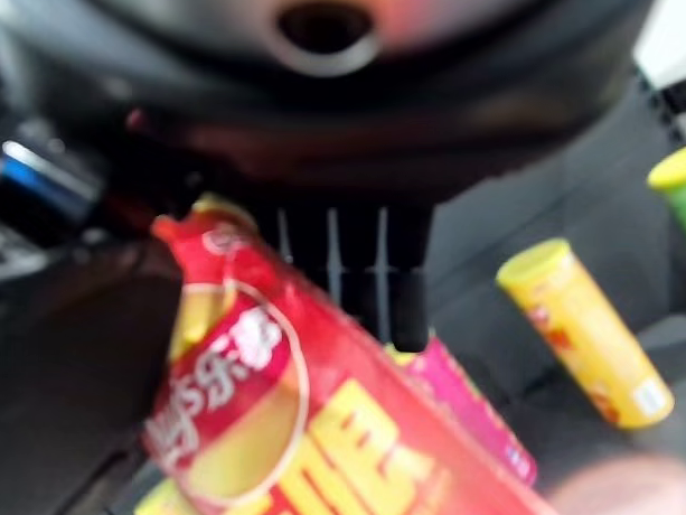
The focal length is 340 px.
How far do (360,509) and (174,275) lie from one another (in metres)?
0.06

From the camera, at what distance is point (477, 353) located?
462 millimetres

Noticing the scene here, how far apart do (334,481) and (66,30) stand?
87mm

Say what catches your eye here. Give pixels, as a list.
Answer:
- red can (291,440)

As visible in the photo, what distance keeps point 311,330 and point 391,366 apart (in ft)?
0.07

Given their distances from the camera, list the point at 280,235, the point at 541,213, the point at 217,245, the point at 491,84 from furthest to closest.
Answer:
the point at 541,213 → the point at 280,235 → the point at 217,245 → the point at 491,84

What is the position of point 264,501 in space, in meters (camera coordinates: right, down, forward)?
(-0.016, 0.049, 0.066)

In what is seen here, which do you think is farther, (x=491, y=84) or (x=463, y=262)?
(x=463, y=262)

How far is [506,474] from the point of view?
0.239 ft

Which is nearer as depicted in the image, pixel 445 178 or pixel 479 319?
pixel 445 178

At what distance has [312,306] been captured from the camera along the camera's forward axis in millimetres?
75

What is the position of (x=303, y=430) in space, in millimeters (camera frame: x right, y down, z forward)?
(-8, 35, 67)

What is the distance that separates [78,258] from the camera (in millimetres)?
52

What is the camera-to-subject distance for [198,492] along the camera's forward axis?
0.07m

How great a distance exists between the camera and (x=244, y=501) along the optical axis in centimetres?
6.6

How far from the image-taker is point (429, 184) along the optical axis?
8.0 cm

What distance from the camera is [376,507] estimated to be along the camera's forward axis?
0.06m

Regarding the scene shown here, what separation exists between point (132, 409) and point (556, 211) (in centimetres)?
50.4
